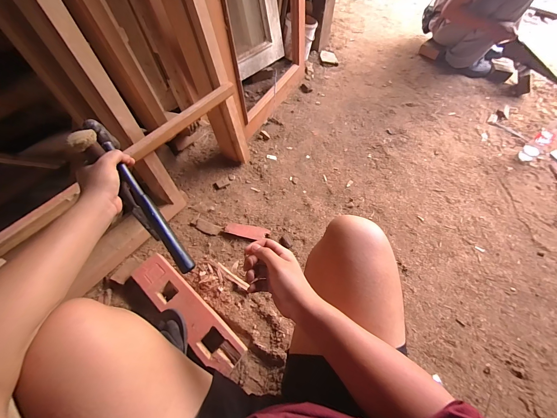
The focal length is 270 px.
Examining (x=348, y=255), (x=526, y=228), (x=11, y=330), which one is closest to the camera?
(x=11, y=330)

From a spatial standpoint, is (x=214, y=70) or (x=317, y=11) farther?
(x=317, y=11)

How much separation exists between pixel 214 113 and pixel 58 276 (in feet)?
2.479

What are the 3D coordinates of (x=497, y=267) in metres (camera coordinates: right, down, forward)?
(0.755, 0.202, 0.927)

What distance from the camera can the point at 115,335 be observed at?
0.347 m

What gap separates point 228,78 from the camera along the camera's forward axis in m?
0.855

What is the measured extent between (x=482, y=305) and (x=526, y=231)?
0.396 metres

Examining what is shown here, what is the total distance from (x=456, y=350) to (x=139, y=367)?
0.837 metres

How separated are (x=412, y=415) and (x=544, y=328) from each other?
31.44 inches

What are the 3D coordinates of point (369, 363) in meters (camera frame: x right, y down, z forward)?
(0.123, 0.208, 0.363)

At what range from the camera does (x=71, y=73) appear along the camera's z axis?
23.33 inches

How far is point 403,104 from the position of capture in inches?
54.63

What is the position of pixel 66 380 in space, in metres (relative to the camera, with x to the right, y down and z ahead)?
(-0.232, 0.188, 0.294)

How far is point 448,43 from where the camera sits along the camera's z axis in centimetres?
147.2

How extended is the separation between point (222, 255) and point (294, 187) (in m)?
0.402

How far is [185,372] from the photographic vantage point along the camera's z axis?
40.8 centimetres

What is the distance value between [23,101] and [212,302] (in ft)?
2.559

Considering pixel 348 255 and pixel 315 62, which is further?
pixel 315 62

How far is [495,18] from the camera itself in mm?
1285

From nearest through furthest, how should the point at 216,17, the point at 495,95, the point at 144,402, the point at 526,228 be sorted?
the point at 144,402, the point at 216,17, the point at 526,228, the point at 495,95

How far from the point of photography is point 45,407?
0.279 meters

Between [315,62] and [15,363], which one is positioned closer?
[15,363]

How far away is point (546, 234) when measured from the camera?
3.271 ft
